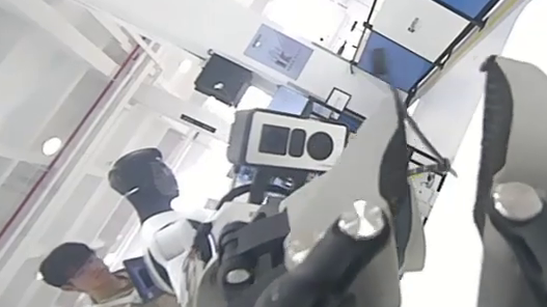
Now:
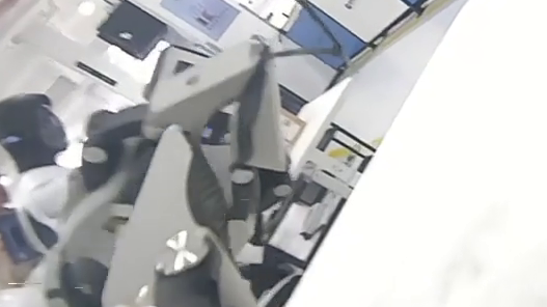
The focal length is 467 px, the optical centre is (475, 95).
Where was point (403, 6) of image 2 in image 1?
[464, 22]
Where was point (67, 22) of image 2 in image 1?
[170, 80]
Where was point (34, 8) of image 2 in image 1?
[143, 72]
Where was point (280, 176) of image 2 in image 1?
moved
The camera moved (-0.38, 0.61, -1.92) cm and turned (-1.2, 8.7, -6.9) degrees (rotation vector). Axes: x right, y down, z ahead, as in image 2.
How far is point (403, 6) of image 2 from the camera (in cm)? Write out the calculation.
Match in image 1: (464, 22)
Lens distortion: small
Corrected for the turn = (464, 22) rotated by (1.2, -8.7, 6.9) degrees = (402, 6)
Shift in x = 402 - 403 = -1 px, too small to triangulate
Depth by eye: about 380.9 cm
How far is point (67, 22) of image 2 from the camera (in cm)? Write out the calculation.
Match in image 1: (170, 80)
Lens distortion: small
Corrected for the turn = (170, 80) rotated by (1.2, -8.7, 6.9) degrees = (62, 22)
Shift in x = 62 - 67 = -5 px, too small to triangulate
Depth by eye: about 402.3 cm
